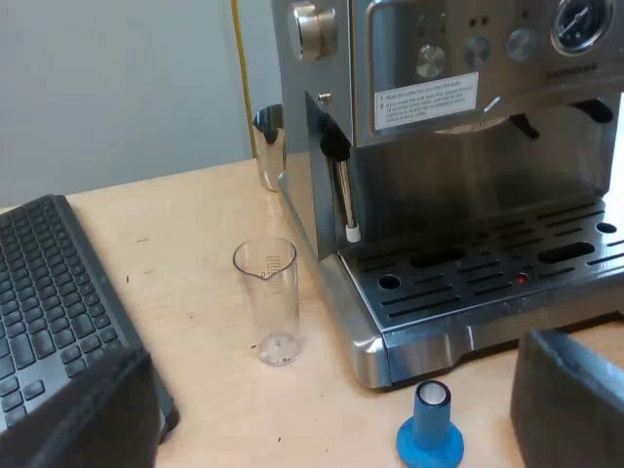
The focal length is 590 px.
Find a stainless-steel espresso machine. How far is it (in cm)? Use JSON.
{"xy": [459, 184], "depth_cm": 56.4}
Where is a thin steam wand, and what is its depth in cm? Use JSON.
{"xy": [346, 195], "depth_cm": 51.6}
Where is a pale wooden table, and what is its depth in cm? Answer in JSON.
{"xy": [195, 223], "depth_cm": 72.2}
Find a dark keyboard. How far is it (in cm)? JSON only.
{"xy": [50, 292], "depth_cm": 61.0}
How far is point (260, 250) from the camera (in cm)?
50.3
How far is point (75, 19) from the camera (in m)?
1.23
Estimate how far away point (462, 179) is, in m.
0.56
